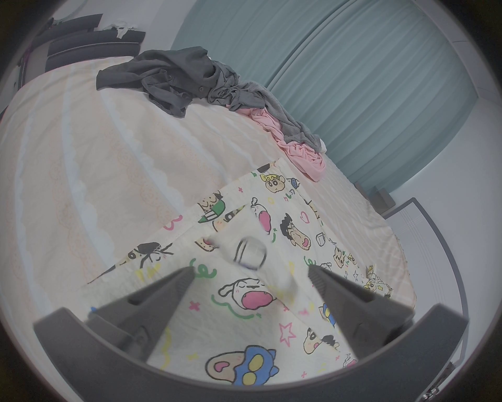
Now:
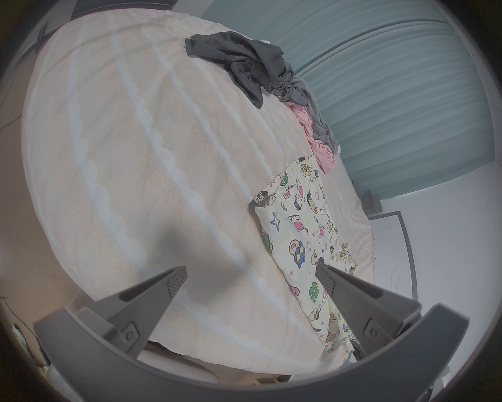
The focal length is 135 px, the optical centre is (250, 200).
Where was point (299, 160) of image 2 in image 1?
[259, 171]
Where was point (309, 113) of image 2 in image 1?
[272, 115]
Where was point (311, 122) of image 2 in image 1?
[278, 125]
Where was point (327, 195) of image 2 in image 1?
[325, 210]
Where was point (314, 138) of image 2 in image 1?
[287, 141]
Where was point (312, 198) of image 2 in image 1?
[295, 225]
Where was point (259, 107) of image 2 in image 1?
[179, 116]
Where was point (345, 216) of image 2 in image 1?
[358, 228]
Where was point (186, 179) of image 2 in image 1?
out of view
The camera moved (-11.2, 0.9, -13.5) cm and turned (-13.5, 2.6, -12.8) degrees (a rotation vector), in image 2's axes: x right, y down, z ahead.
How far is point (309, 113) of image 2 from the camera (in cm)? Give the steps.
Same point in image 1: (272, 115)
Lens distortion: too large to triangulate
Estimated depth ≈ 45.6 cm
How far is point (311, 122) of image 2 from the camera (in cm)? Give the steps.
Same point in image 1: (278, 125)
Lens distortion: too large to triangulate
Estimated depth ≈ 47.4 cm
